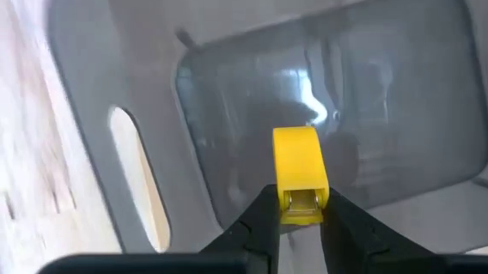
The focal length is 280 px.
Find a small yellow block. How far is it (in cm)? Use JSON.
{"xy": [302, 181], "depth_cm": 9.6}
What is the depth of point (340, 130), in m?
0.17
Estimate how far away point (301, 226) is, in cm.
17.2
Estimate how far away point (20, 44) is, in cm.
15.6
